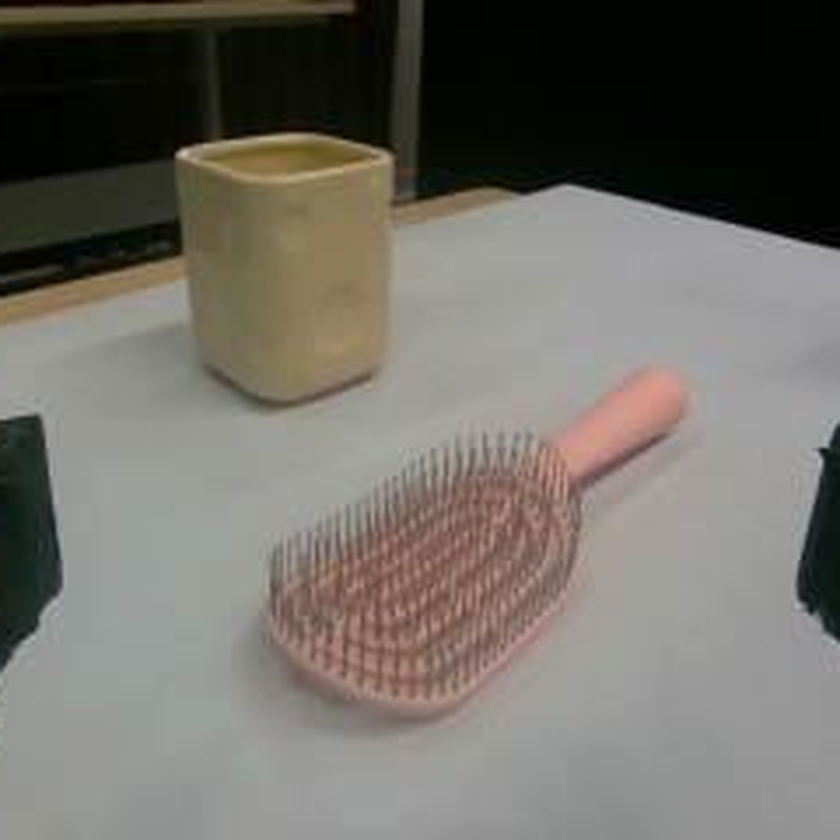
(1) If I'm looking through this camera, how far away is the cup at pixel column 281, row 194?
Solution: It's roughly 31.1cm from the lens.
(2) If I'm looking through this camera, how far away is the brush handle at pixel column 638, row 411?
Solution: It's roughly 32.0cm from the lens.
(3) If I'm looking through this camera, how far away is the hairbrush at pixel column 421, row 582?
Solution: It's roughly 25.1cm from the lens.
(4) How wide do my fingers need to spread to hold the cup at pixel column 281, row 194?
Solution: 9.8cm wide.
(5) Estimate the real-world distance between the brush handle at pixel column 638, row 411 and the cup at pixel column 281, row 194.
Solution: The distance is about 17.4cm.
